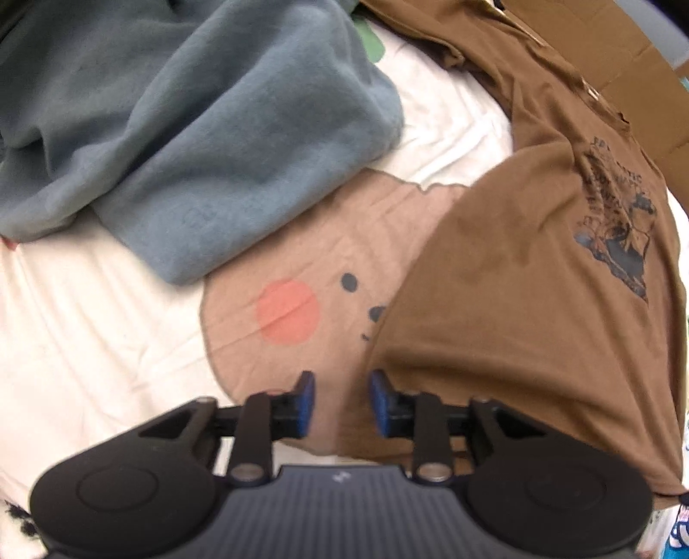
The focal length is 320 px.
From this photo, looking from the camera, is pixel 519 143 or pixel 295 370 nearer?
pixel 295 370

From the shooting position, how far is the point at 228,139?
0.137 m

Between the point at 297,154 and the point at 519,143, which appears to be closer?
the point at 297,154

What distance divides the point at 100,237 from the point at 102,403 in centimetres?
10.7

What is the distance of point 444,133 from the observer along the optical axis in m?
0.235

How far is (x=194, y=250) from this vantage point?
0.513 feet

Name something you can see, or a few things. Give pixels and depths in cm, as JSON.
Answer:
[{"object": "white sheet", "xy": [86, 344], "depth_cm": 14.7}, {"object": "brown shirt", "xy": [517, 323], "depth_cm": 20.5}, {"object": "grey-blue blanket", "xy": [194, 151], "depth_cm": 13.5}]

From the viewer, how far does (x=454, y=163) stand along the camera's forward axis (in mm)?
232

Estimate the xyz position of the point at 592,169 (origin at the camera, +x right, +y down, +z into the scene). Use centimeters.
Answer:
(30.0, -15.6, 27.1)

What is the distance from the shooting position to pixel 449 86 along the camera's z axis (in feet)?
0.820

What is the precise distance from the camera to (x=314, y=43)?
12.4 centimetres

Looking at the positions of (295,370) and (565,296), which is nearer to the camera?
(295,370)

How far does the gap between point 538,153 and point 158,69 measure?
1.043 feet

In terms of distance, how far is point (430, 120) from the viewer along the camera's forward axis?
233 mm

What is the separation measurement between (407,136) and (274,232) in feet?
0.437

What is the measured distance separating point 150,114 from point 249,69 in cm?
5.6

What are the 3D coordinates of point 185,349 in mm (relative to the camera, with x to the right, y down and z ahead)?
(-93, 30, 166)

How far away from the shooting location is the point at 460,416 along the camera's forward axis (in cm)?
8.9
